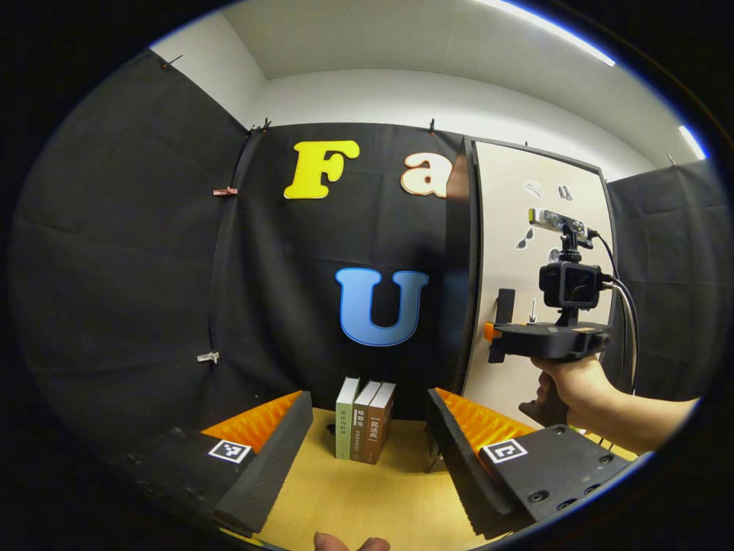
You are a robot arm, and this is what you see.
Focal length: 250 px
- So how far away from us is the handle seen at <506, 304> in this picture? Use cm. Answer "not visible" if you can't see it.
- 37.9 centimetres
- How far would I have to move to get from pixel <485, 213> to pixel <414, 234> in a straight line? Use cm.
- 47.9 centimetres
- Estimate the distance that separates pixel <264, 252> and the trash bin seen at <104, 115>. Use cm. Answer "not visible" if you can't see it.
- not visible
